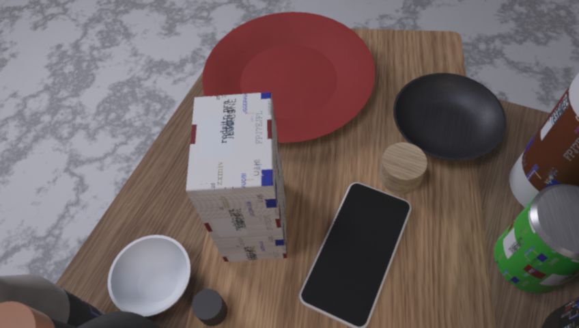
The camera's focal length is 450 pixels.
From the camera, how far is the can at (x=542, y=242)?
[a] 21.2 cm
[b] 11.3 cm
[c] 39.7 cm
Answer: c
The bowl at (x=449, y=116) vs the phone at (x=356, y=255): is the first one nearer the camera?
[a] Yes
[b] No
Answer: b
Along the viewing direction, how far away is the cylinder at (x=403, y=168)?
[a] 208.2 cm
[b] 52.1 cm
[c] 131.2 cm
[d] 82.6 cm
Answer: b
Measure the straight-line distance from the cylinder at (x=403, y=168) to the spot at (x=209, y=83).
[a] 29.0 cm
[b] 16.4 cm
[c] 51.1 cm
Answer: a
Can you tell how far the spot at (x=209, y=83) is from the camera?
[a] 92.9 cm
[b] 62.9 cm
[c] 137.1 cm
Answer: b
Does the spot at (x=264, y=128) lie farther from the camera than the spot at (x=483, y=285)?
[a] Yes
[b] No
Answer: b
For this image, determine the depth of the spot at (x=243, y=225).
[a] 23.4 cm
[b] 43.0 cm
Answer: b
